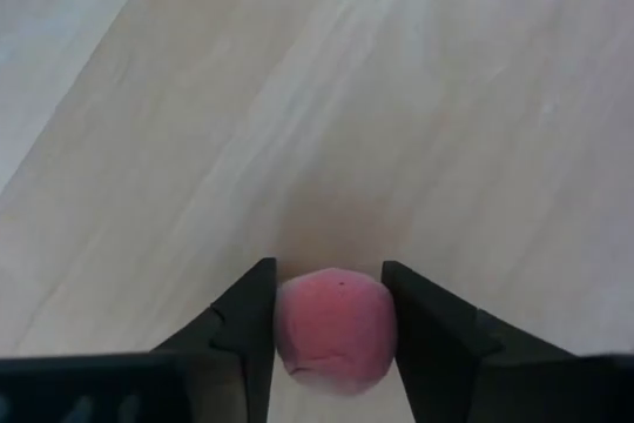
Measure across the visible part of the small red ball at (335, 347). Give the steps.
Physical span ≈ 2.6 cm
Endpoints: (335, 269), (335, 391)
Span in the image = 391 - 269 = 122 px
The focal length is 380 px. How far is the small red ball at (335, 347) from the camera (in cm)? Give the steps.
Depth = focal length * physical span / span in the image = 380 * 2.6 / 122 = 8.1 cm
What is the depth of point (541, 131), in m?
0.11
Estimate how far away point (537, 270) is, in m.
0.11
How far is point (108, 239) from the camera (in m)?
0.11
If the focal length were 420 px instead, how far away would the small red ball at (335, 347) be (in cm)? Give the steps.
Depth = focal length * physical span / span in the image = 420 * 2.6 / 122 = 9.0 cm
